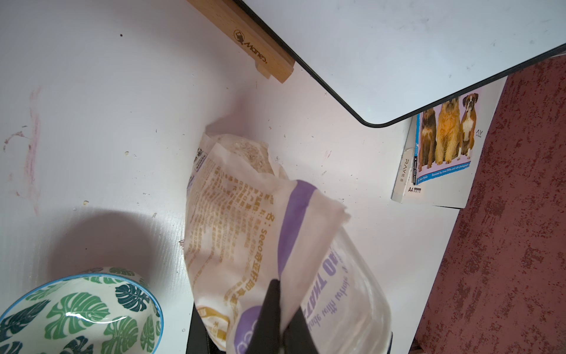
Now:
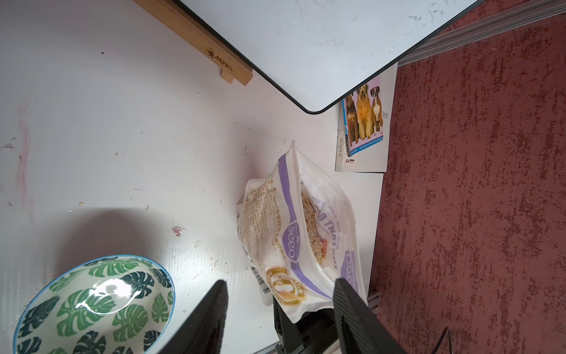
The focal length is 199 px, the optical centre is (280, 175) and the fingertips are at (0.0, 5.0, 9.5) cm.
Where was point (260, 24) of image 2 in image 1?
out of view
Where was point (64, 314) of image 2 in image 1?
[56, 315]
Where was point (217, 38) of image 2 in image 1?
[259, 25]
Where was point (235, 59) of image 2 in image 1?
[272, 48]
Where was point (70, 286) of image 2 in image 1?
[62, 289]
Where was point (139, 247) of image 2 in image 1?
[142, 256]
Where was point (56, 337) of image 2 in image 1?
[42, 340]
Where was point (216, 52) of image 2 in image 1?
[247, 36]
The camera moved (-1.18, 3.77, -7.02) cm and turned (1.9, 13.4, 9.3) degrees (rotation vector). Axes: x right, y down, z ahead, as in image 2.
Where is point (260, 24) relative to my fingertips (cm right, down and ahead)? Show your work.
In image 1: out of view, so can't triangulate
Depth by eye ≈ 23.0 cm
Right of the camera ≈ -2.3 cm
Down from the camera ≈ -16.4 cm
From the fingertips = (right, down, depth) - fingertips = (-2.3, -16.4, 23.0) - (0.0, 5.0, 9.5) = (-2.3, -21.4, 13.5) cm
Would the fingertips close on that exact spot? no
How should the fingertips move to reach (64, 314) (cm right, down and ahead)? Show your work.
In image 1: (56, 315)
Lens distortion: small
Without the rotation = (56, 315) rotated by (-1.9, -13.4, -9.3) degrees = (-59, 437)
Parallax in x = -59 - 64 = -123 px
Pixels from centre = -59 - 280 = -339 px
Depth = (focal length * move right - pixels from centre * move ahead) / parallax = (199 * (-1.18) - (-339) * (-7.02)) / (-123) = (-234.82 - 2379.78) / (-123) = -2614.6 / (-123) = 21.3 cm
Right of the camera ≈ -23.2 cm
Down from the camera ≈ 14.0 cm
From the fingertips = (right, down, depth) - fingertips = (-23.2, 14.0, 21.3) - (0.0, 5.0, 9.5) = (-23.2, 9.0, 11.8) cm
Would the fingertips close on that exact spot? no
